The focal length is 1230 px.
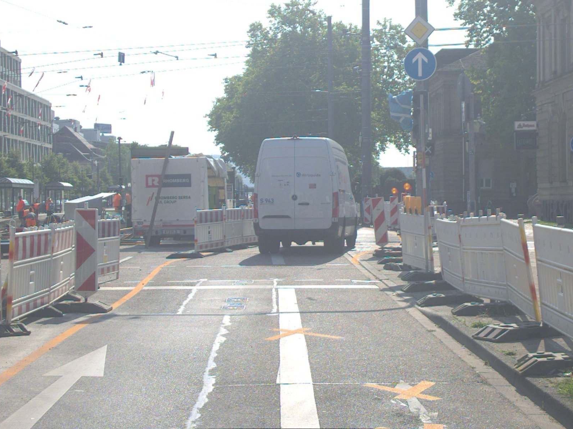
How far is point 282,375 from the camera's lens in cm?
988

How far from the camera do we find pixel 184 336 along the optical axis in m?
12.4

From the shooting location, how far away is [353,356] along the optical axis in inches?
430

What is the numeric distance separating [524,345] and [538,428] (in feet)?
10.1

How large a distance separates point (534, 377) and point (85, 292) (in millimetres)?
9016

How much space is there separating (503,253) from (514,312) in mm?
1131

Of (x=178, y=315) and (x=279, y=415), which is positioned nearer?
(x=279, y=415)

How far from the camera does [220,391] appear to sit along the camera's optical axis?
29.7ft

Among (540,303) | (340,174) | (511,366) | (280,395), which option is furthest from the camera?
(340,174)

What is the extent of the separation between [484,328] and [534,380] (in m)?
3.15

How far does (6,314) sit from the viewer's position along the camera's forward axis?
12.4 metres

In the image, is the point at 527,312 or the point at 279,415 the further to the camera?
the point at 527,312

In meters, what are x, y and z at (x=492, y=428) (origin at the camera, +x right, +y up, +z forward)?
(1.30, -1.34, 7.74)

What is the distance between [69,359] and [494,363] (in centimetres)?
367

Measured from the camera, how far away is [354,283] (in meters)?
19.1

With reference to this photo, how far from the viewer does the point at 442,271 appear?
65.3 feet

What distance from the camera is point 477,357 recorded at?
1082cm

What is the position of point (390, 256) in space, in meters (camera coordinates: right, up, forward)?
(2.19, -0.87, 25.89)

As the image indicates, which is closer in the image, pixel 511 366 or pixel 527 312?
pixel 511 366

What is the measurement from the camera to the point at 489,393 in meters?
9.09

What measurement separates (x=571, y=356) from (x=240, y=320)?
5.38 metres

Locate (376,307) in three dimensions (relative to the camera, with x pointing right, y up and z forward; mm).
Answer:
(1128, -1165, 15442)

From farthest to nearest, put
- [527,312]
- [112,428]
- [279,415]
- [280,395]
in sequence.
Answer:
1. [527,312]
2. [280,395]
3. [279,415]
4. [112,428]
